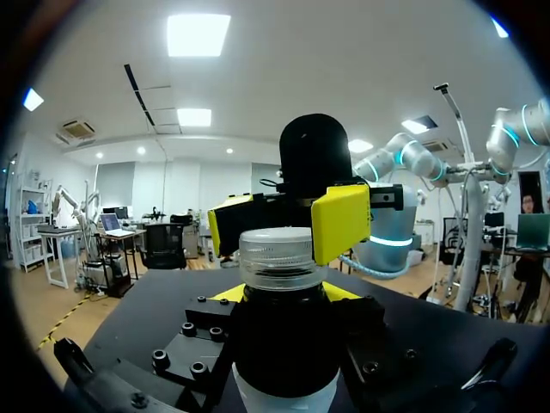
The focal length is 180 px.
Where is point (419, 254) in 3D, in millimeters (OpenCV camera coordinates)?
(3113, 943, 3123)

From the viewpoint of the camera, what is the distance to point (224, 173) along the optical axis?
4.54m

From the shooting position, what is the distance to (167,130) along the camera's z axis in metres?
2.65

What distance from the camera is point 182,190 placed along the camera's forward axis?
4160 millimetres

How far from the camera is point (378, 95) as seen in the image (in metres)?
1.87

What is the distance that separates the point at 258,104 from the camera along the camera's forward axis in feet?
7.62

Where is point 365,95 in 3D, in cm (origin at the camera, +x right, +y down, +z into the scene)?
(117.9, -160.7, 194.7)

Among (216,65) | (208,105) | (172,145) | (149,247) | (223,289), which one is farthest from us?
(172,145)

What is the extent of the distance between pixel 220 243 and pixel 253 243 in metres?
0.03

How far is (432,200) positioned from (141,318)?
588.1cm

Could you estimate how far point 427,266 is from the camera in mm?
2873

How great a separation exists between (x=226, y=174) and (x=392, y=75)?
166.96 inches

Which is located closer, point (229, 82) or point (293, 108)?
point (229, 82)

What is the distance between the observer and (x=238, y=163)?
15.325 ft

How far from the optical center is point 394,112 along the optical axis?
2191mm

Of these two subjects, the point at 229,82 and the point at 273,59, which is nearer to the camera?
the point at 273,59

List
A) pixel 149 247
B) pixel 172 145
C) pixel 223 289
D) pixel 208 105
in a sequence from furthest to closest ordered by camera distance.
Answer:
pixel 172 145 → pixel 208 105 → pixel 149 247 → pixel 223 289

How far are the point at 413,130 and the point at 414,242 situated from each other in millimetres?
2716

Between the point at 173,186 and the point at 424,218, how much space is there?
22.963ft

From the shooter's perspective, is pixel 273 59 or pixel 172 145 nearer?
pixel 273 59

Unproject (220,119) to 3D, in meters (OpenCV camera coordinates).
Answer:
(-1.000, -1.547, 2.641)

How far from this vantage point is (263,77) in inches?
66.48

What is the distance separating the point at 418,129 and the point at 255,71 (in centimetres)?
311.6
